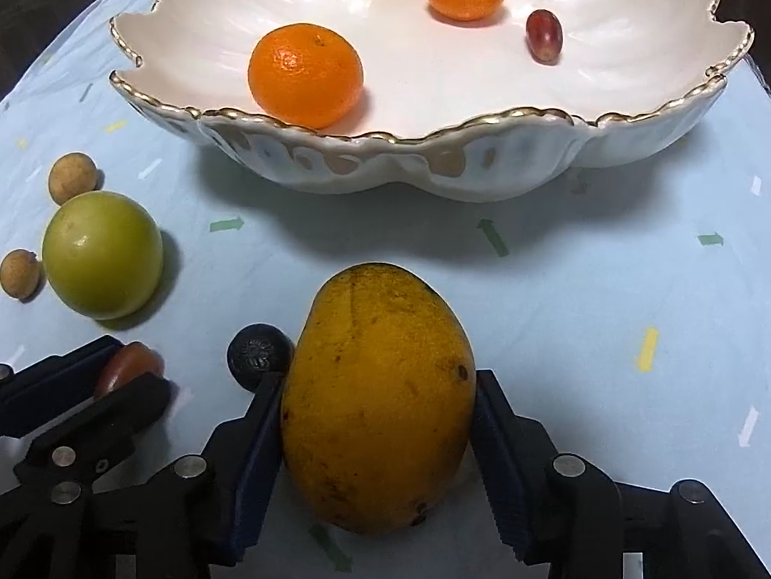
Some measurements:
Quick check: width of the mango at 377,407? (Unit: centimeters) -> It's about 4.6 cm across.
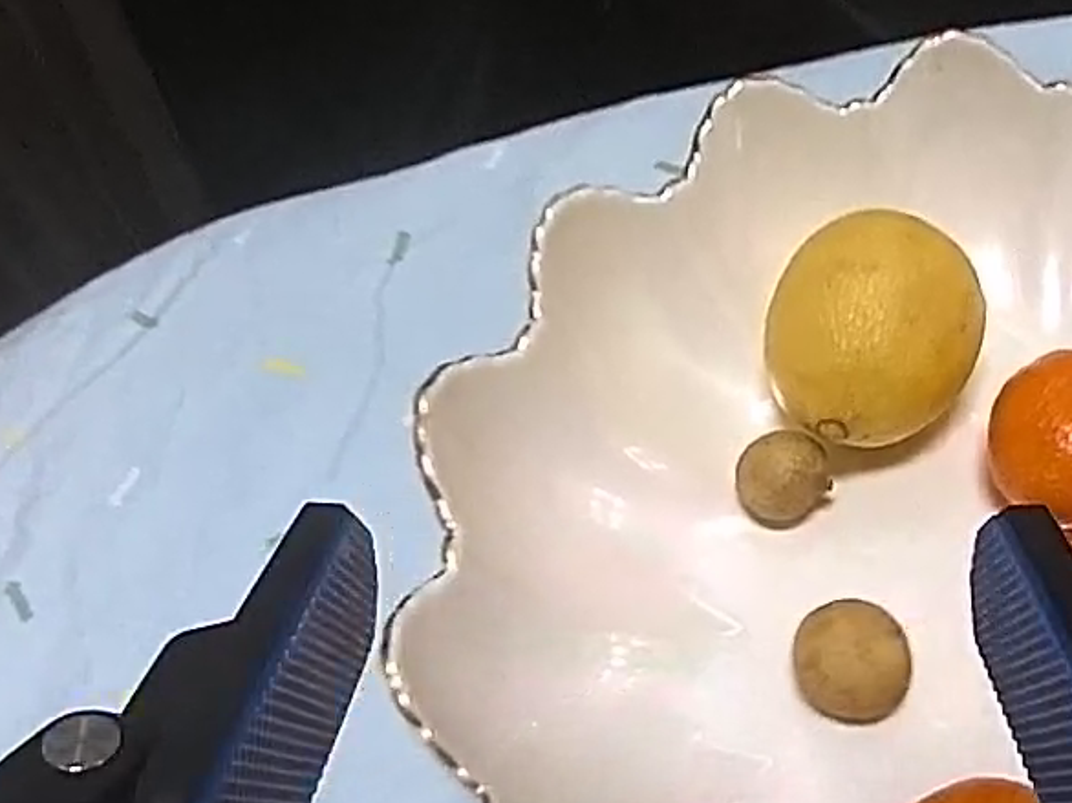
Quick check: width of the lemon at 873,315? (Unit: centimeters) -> It's about 5.1 cm across.
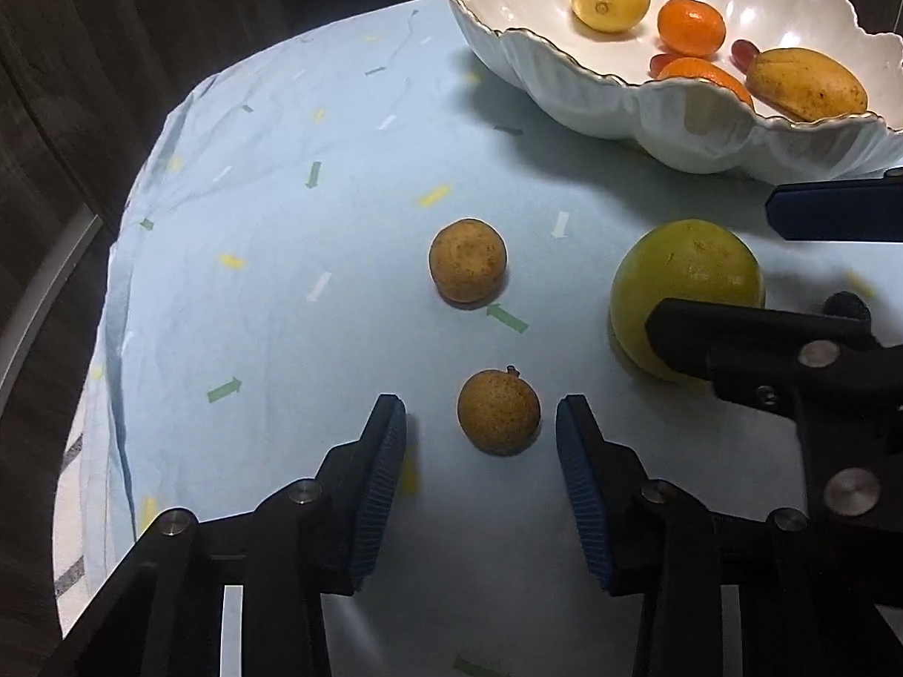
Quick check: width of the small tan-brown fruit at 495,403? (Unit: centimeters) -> It's about 2.1 cm across.
